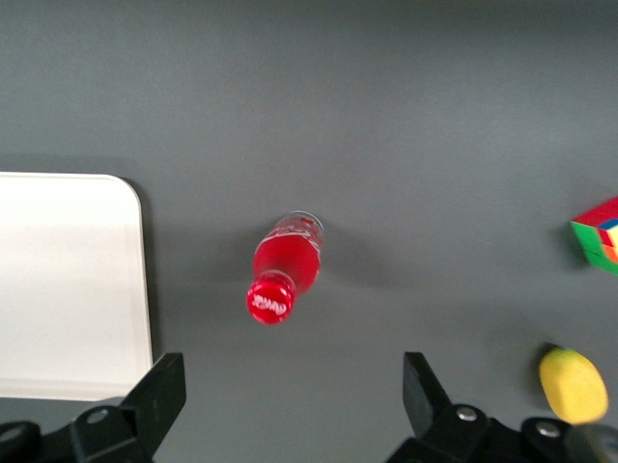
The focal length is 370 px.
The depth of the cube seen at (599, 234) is 0.353 m.
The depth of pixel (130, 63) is 0.368 m.
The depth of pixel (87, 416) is 0.095 m.
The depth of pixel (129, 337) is 0.421 m.
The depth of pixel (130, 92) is 0.373 m.
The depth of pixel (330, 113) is 0.373 m.
